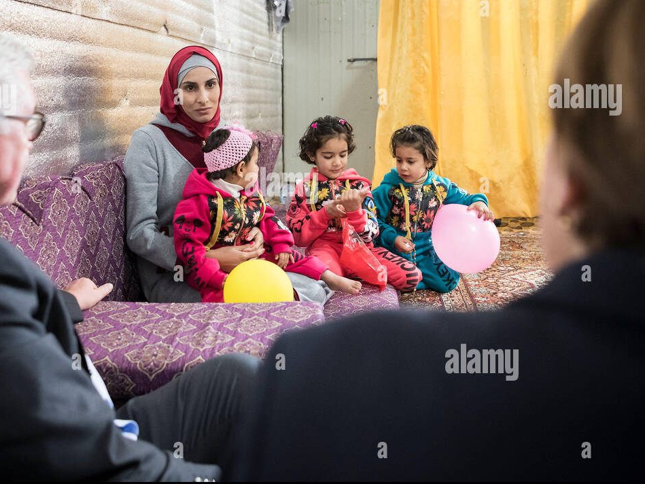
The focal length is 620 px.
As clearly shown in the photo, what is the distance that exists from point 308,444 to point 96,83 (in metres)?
2.07

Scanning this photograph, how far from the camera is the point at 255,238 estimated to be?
7.73ft

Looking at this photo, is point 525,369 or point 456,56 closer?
point 525,369

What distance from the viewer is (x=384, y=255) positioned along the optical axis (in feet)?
9.70

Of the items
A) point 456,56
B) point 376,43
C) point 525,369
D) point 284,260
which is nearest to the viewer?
point 525,369

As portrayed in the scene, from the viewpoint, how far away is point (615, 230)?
534mm

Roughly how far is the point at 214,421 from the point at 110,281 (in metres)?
1.07

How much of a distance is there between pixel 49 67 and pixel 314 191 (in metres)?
1.31

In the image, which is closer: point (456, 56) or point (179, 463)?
point (179, 463)

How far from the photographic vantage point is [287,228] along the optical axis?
101 inches

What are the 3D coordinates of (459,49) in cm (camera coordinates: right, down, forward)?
(110, -155, 504)

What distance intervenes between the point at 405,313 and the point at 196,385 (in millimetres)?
707

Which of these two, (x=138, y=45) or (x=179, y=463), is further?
(x=138, y=45)

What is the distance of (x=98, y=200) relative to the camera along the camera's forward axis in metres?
2.02

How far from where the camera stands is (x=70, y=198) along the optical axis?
1.83 metres

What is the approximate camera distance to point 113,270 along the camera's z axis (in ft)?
6.94

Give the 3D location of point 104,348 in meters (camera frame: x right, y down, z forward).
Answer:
(-0.52, 0.26, 1.48)

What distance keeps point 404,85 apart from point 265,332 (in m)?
3.83

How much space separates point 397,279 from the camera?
2905 mm

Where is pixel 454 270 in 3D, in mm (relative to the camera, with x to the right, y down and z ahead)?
(633, 134, 3064)

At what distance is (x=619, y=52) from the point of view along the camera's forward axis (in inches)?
20.4

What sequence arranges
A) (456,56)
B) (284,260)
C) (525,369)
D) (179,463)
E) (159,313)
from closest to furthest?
(525,369) → (179,463) → (159,313) → (284,260) → (456,56)

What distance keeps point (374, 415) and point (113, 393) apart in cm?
105
